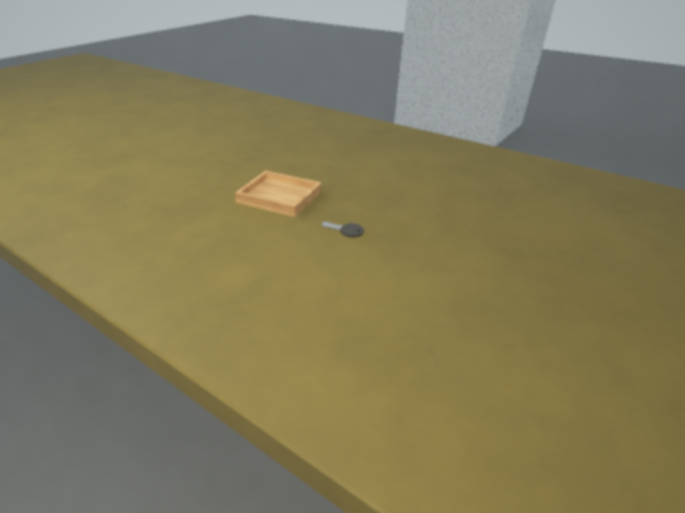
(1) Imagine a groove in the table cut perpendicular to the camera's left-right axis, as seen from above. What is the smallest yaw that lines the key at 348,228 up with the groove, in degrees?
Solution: 80°
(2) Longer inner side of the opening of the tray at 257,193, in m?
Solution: 0.067 meters
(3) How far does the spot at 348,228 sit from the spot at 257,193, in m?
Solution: 0.126 meters
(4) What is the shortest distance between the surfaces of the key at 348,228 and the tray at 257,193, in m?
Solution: 0.034 meters
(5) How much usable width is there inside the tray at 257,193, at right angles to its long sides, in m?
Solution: 0.057 meters
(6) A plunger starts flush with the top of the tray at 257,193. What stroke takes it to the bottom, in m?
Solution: 0.008 meters
